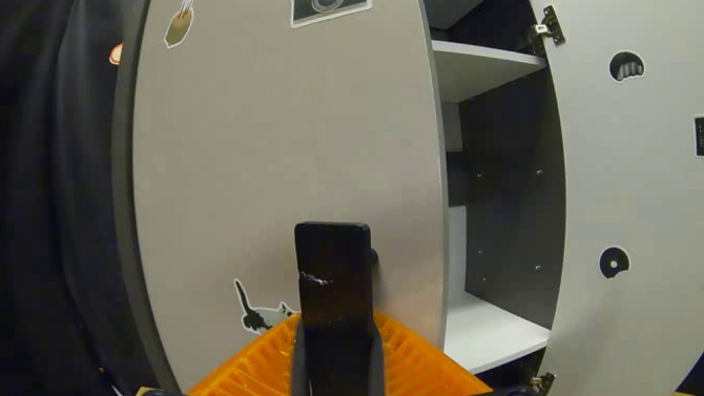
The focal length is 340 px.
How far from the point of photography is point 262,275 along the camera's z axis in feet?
0.614

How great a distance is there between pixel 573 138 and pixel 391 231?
33.3 centimetres

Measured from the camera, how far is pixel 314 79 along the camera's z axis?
16.7 centimetres

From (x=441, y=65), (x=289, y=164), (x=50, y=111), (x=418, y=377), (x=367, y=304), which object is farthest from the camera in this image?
(x=50, y=111)

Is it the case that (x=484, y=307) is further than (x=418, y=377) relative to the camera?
Yes

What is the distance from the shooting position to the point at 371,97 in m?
0.154

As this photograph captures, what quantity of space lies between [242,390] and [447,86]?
20.53 inches

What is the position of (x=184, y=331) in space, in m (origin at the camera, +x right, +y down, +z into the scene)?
(-0.131, 0.125, 0.227)

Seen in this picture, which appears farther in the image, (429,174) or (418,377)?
(429,174)

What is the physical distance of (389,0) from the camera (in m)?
0.146

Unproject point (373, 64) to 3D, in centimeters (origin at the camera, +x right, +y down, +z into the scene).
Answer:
(1.1, -7.4, 15.2)

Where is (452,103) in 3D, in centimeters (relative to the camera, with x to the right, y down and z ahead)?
(20.0, -20.7, 61.6)

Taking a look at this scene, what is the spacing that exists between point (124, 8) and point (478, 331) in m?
1.073

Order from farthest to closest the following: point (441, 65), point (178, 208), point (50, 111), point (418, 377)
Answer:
point (50, 111)
point (441, 65)
point (178, 208)
point (418, 377)

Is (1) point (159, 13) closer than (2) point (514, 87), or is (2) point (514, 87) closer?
(1) point (159, 13)

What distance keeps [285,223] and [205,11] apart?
0.197 m

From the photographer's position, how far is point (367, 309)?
0.125 m

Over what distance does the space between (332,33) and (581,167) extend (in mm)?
346

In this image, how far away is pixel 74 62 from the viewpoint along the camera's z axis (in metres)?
0.533

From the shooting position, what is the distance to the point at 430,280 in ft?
0.475

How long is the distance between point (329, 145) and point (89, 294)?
80.8 centimetres

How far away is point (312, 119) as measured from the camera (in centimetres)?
16.9

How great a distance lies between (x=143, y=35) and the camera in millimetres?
229
